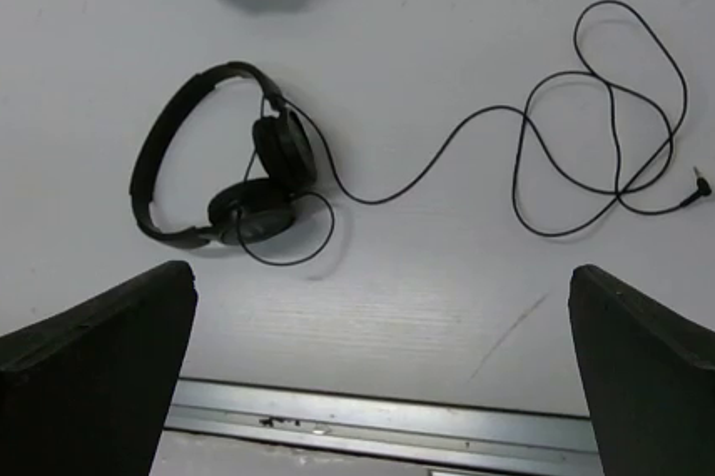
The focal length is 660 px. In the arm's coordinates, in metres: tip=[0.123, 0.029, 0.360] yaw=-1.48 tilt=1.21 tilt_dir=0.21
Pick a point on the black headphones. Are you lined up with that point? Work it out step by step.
Black headphones: pixel (253, 211)
Spot straight below the gripper: (554, 371)
Offset right in the picture ≈ -0.218 m
Offset up in the picture ≈ 0.122 m
Picture right, in the arm's axes = (cos(yaw), sin(yaw)) = (cos(-1.48), sin(-1.48)) = (0.091, -0.996)
Picture up, in the arm's axes = (-sin(yaw), cos(yaw)) = (0.996, 0.091)
Move = offset right × picture right + offset up × picture up = -0.218 × (0.091, -0.996) + 0.122 × (0.996, 0.091) = (0.102, 0.228) m
Goal = tip + move = (0.123, 0.029) + (0.102, 0.228) = (0.225, 0.257) m
Length of the move = √(0.102² + 0.228²) = 0.250 m
Lined up (within 0.02 m)? 0.250 ≥ 0.02, so no
